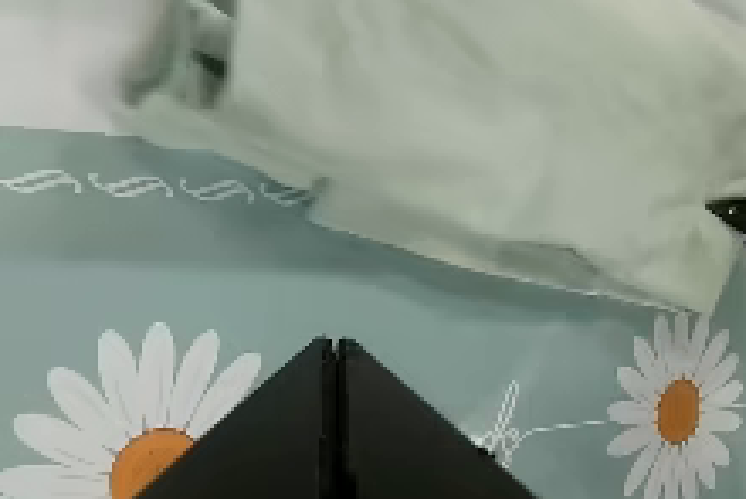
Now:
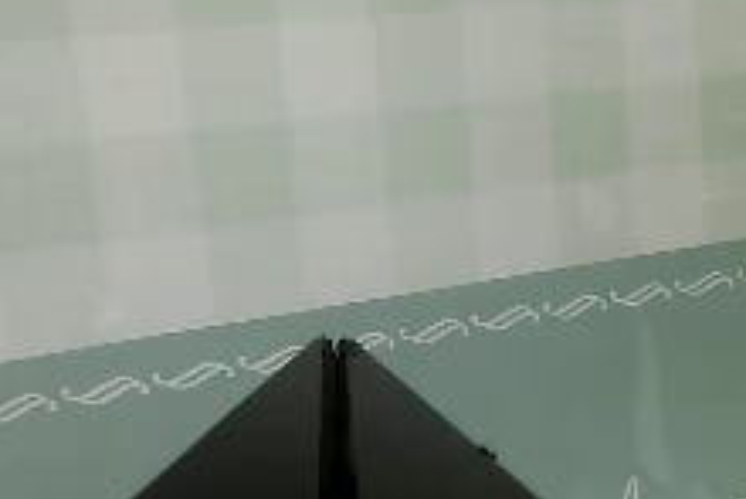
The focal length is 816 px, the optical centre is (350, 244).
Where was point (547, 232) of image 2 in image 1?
[469, 126]
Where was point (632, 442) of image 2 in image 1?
[516, 345]
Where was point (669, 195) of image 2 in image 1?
[568, 121]
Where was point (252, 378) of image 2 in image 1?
[185, 200]
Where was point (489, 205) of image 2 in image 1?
[425, 86]
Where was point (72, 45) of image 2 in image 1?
out of view
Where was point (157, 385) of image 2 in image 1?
[86, 183]
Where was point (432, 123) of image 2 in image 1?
out of view
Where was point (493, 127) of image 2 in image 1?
[436, 15]
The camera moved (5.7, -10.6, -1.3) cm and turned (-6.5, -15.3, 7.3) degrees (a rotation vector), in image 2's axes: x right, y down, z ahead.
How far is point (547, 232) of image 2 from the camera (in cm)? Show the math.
In image 1: (469, 126)
Lens distortion: small
With the camera's turn undone = (469, 126) rotated by (6.5, 15.3, -7.3) degrees = (688, -15)
Shift in y = -15 - 232 = -247 px
Pixels from centre = -15 - 244 = -259 px
Depth = (focal length × move down - pixels from centre × move ahead) / shift = (816 × (-10.6) - (-259) × (-1.3)) / (-247) = (-8649.6 - 336.7) / (-247) = -8986.3 / (-247) = 36.4 cm
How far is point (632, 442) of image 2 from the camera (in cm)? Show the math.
In image 1: (516, 345)
Lens distortion: small
With the camera's turn undone = (516, 345) rotated by (6.5, 15.3, -7.3) degrees = (767, 218)
Shift in y = 218 - 442 = -224 px
Pixels from centre = 218 - 244 = -26 px
Depth = (focal length × move down - pixels from centre × move ahead) / shift = (816 × (-10.6) - (-26) × (-1.3)) / (-224) = (-8649.6 - 33.8) / (-224) = -8683.4 / (-224) = 38.8 cm
